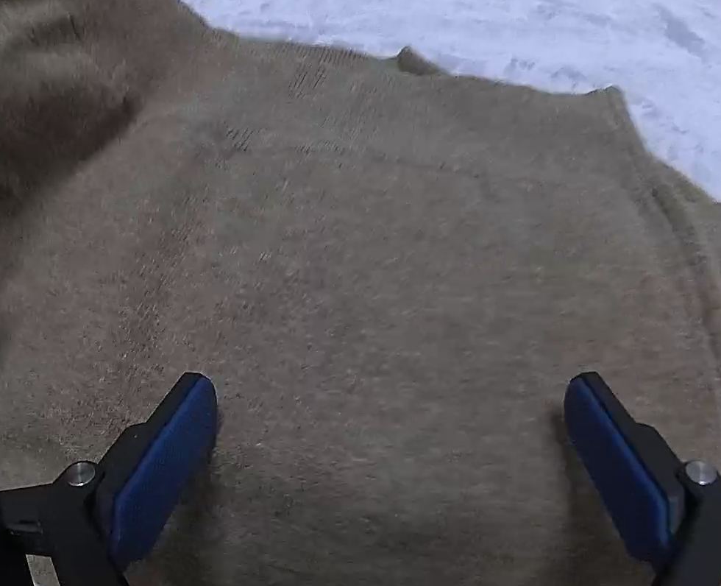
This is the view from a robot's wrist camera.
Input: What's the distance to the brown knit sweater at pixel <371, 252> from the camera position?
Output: 6.2 inches
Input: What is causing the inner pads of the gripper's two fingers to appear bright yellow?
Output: The inner pads of the gripper's fingers are blue, not yellow.
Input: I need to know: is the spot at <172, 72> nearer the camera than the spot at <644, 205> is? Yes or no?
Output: No
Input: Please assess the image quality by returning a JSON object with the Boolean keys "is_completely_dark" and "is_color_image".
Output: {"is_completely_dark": false, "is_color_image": true}
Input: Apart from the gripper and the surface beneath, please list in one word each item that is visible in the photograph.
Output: Garment
